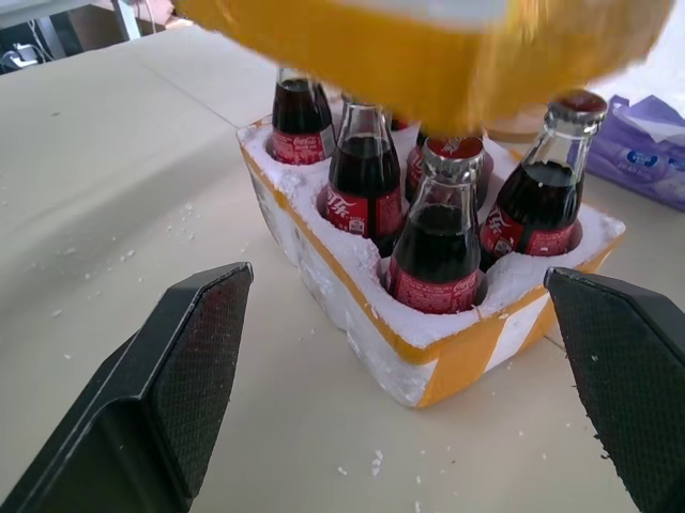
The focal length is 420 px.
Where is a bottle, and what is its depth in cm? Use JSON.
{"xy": [531, 218], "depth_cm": 24.0}
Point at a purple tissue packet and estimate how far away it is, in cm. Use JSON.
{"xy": [638, 146], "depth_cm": 41.7}
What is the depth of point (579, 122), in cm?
21.1
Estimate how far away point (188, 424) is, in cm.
6.6
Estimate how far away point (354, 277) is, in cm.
23.9
